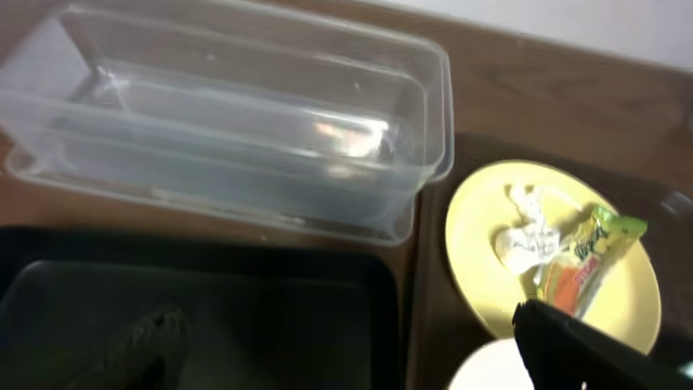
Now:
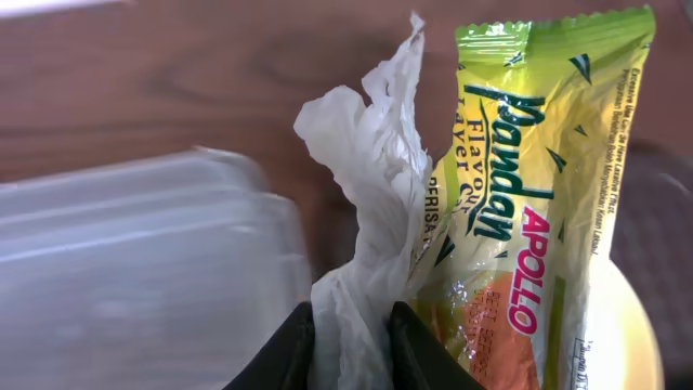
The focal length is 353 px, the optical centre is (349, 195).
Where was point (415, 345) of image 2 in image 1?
on the gripper
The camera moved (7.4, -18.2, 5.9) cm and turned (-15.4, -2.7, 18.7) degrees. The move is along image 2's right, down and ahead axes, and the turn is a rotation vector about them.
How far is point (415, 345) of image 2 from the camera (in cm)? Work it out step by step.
Same point in image 1: it moves with the camera, so can't triangulate
Depth ~ 6.8 cm
